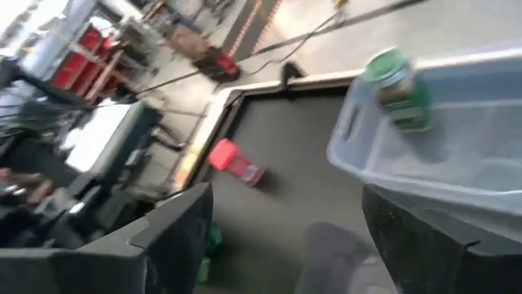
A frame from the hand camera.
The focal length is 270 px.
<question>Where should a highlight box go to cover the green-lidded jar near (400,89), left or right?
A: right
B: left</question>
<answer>A</answer>
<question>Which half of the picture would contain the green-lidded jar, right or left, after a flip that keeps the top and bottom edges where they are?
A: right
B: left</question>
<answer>B</answer>
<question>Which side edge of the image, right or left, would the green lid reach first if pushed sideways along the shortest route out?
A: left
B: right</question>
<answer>B</answer>
